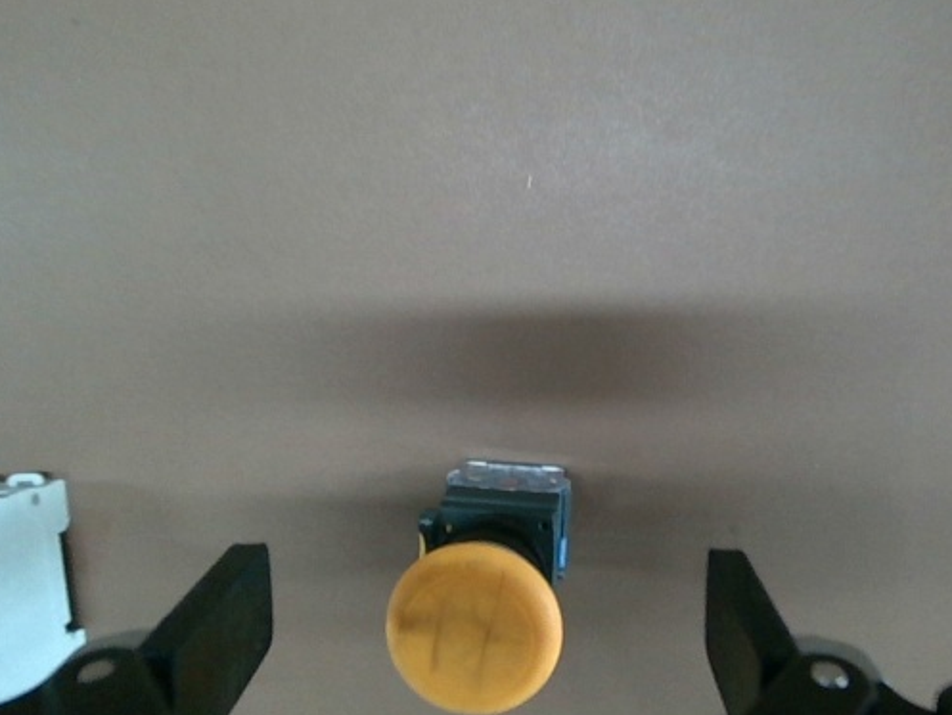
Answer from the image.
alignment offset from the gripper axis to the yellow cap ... 5 millimeters left; 8 millimeters down
